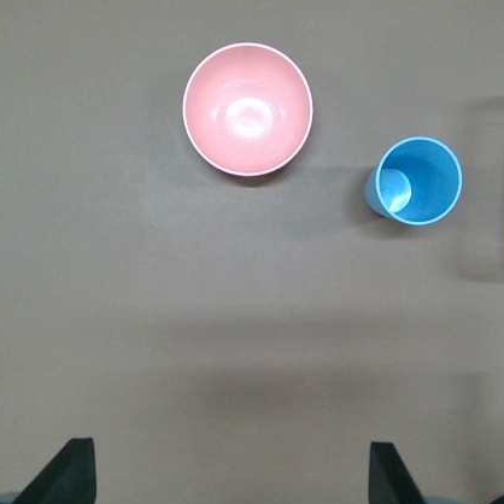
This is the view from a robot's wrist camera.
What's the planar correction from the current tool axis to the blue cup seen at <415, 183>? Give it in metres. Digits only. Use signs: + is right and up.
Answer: (0.183, 0.127)
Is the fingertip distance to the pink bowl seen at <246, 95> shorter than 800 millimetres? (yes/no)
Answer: yes
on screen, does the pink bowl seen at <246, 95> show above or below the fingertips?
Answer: above
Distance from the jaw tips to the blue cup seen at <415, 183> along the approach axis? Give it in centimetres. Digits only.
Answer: 38.0
